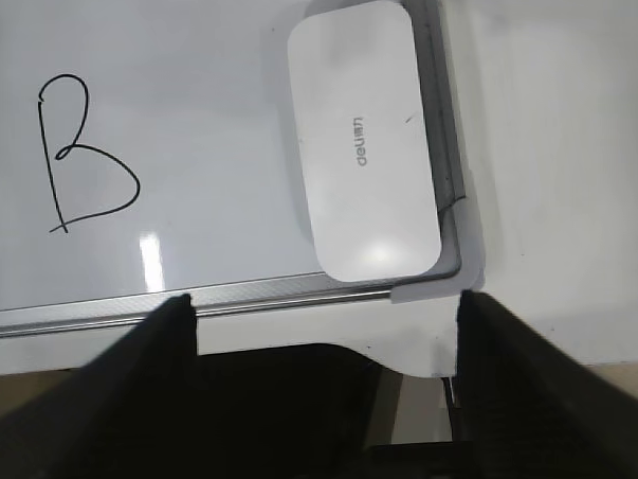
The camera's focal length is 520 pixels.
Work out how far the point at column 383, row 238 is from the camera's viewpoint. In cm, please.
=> ~24.5 cm
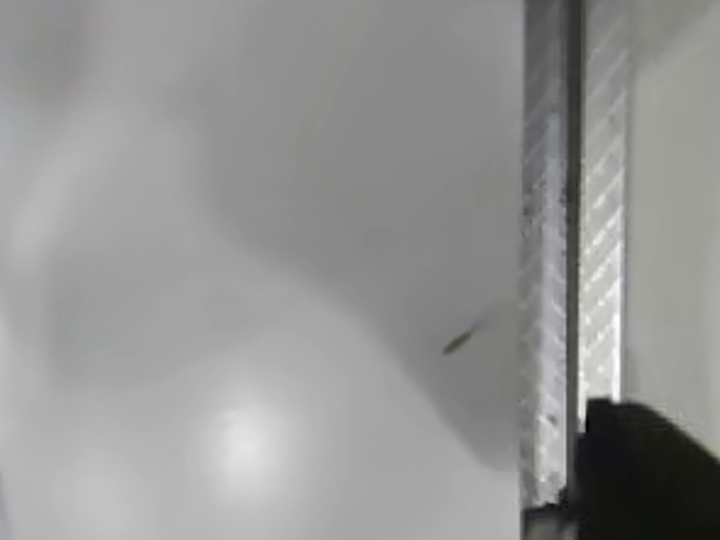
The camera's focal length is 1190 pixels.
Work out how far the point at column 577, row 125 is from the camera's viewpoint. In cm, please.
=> ~14.9 cm
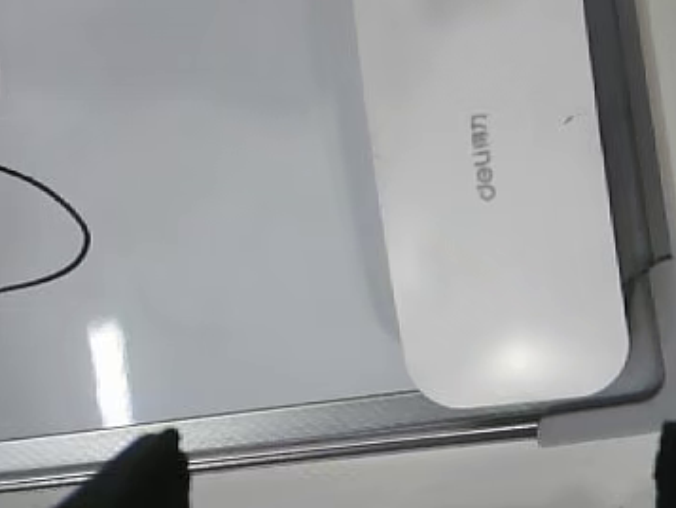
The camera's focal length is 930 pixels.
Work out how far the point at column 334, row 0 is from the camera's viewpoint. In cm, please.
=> ~28.3 cm
